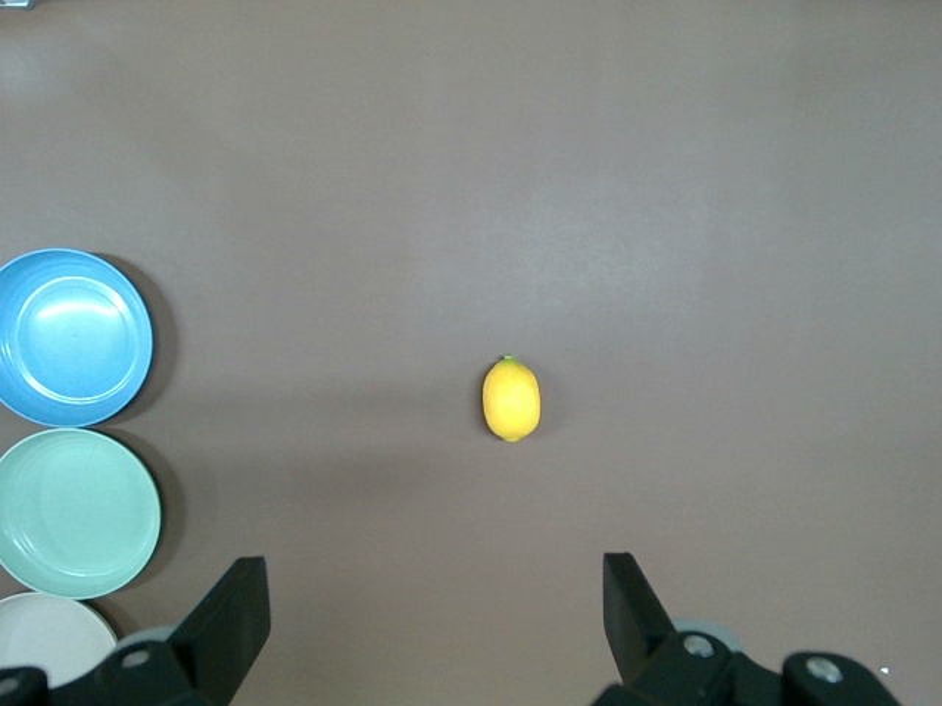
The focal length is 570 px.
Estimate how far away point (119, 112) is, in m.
0.626
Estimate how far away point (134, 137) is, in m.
0.628
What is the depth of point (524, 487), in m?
0.658
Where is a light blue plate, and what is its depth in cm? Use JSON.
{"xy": [77, 337], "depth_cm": 63.8}
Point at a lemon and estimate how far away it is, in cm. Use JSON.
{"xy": [511, 390], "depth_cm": 59.0}
